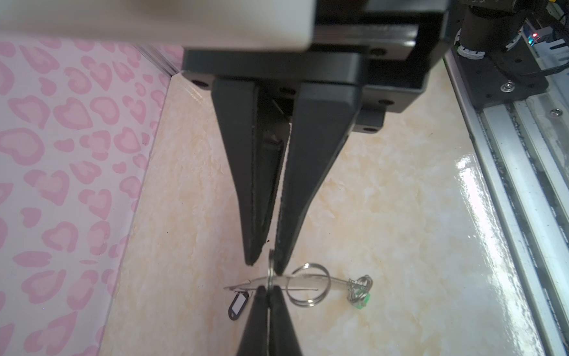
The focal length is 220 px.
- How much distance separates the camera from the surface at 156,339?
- 402 mm
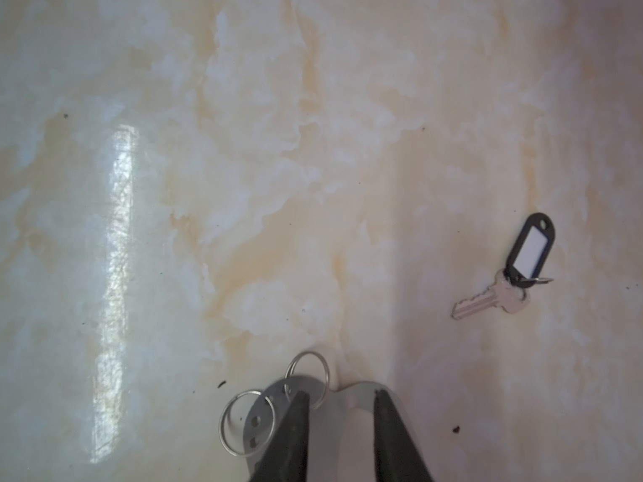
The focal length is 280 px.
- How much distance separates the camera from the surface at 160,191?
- 133 mm
